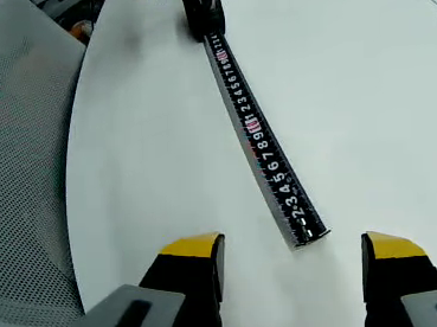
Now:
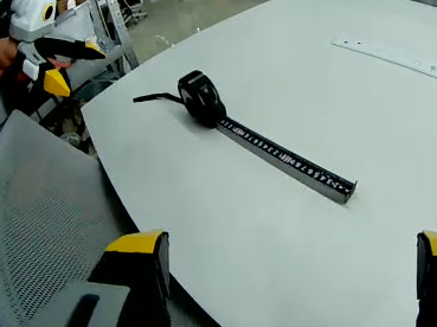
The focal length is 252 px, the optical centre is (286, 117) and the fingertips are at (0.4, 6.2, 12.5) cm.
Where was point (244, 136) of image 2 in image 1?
[223, 66]
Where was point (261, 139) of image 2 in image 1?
[239, 79]
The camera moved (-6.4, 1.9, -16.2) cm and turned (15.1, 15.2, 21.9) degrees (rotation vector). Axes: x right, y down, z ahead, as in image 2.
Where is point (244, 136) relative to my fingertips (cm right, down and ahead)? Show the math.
In image 1: (223, 66)
Lens distortion: small
With the camera's turn undone = (223, 66) rotated by (-15.1, -15.2, -21.9) degrees = (143, 174)
Shift in x = 143 − 244 = -101 px
Pixels from centre = 143 − 286 = -143 px
Depth = (focal length × move right − pixels from centre × move ahead) / shift = (252 × (-6.4) − (-143) × (-16.2)) / (-101) = (-1612.8 − 2316.6) / (-101) = -3929.4 / (-101) = 38.9 cm
Right of the camera = (x − centre x) × depth / focal length = (244 − 286) × 38.9 / 252 = -6.5 cm
Down from the camera = (y − centre y) × depth / focal length = (136 − 117) × 38.9 / 252 = 2.9 cm
From the fingertips = (right, down, depth) − fingertips = (-6.5, 2.9, 38.9) − (0.4, 6.2, 12.5) = (-6.9, -3.3, 26.4) cm
Between the fingers? no
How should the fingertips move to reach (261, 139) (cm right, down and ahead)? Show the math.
In image 1: (239, 79)
Lens distortion: small
With the camera's turn undone = (239, 79) rotated by (-15.1, -15.2, -21.9) degrees = (166, 180)
Shift in x = 166 − 261 = -95 px
Pixels from centre = 166 − 286 = -120 px
Depth = (focal length × move right − pixels from centre × move ahead) / shift = (252 × (-6.4) − (-120) × (-16.2)) / (-95) = (-1612.8 − 1944) / (-95) = -3556.8 / (-95) = 37.4 cm
Right of the camera = (x − centre x) × depth / focal length = (261 − 286) × 37.4 / 252 = -3.7 cm
Down from the camera = (y − centre y) × depth / focal length = (139 − 117) × 37.4 / 252 = 3.3 cm
From the fingertips = (right, down, depth) − fingertips = (-3.7, 3.3, 37.4) − (0.4, 6.2, 12.5) = (-4.1, -2.9, 24.9) cm
Between the fingers? no
